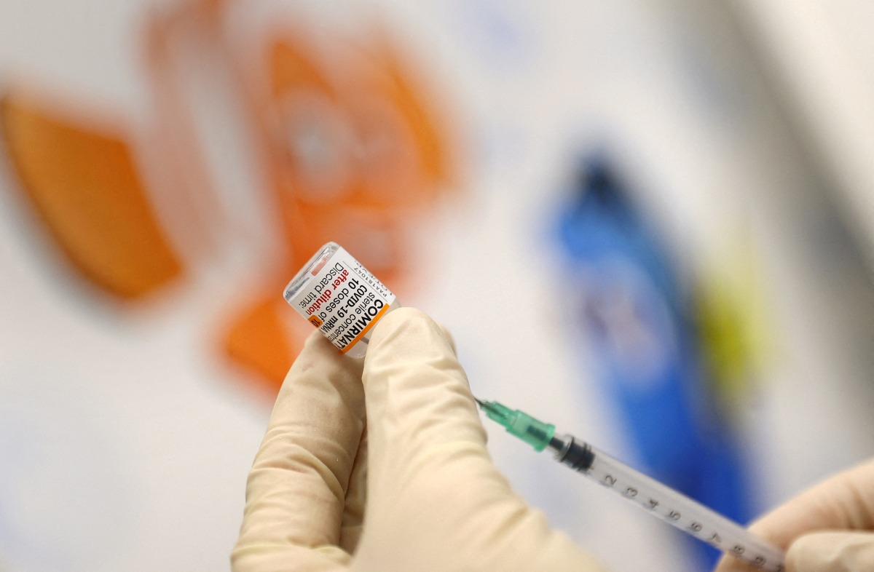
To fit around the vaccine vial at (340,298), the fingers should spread 19 mm.
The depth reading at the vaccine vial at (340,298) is 160 mm.
